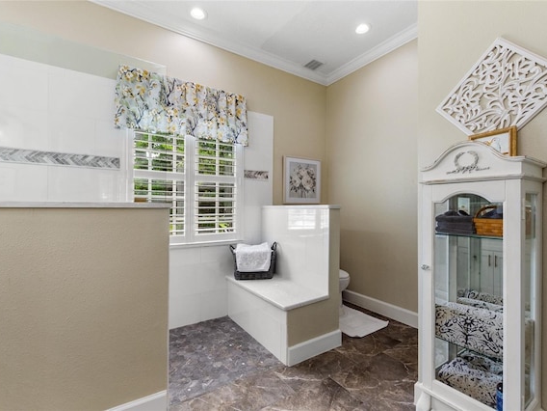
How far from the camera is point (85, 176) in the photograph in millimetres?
2139

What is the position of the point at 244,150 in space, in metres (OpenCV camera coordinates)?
(-0.32, -0.60, 2.93)

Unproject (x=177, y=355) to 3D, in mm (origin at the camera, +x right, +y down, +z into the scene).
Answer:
(-745, 1170, 2084)

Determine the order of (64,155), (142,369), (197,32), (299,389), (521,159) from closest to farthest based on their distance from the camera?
(521,159), (142,369), (299,389), (64,155), (197,32)

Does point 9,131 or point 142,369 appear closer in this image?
point 142,369

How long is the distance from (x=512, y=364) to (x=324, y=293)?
1243 millimetres

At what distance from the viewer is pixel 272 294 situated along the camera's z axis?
7.16ft

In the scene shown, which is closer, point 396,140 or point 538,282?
point 538,282

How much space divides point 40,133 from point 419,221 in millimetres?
2704

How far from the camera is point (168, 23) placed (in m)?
2.50

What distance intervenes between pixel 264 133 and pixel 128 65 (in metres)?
1.42

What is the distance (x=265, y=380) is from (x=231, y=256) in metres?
1.33

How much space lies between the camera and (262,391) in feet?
5.47

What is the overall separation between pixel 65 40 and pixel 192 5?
105cm

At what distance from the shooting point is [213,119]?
2672 mm

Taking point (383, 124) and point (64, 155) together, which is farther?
point (383, 124)

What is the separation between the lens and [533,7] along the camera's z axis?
3.97 ft

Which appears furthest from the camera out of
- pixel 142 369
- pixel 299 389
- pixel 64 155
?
pixel 64 155

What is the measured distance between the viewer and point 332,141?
349 cm

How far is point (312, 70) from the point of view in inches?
133

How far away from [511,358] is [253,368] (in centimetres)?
150

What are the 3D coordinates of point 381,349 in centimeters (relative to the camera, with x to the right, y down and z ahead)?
(88, 117, 213)

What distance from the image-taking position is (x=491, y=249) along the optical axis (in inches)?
48.5
